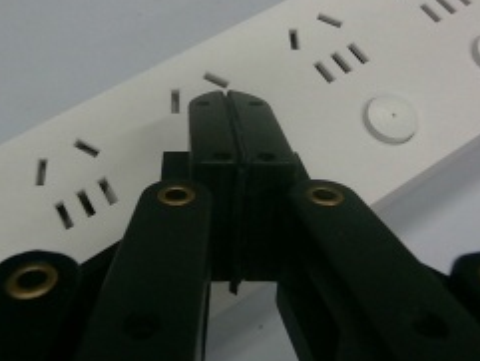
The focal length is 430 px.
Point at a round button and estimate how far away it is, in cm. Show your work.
Location: (391, 120)
Opposite edges: (365, 119), (417, 119)
Size in pixels = 417 − 365 = 52 px
Actual size ≈ 1.4 cm
Distance from the camera = focal length × actual size ÷ size in pixels = 430 × 1.4 ÷ 52 = 11.6 cm
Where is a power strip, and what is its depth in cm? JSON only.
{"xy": [403, 56], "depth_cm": 12.8}
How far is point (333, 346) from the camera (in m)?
0.063
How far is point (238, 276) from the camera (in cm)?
8.8
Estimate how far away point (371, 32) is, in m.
0.132
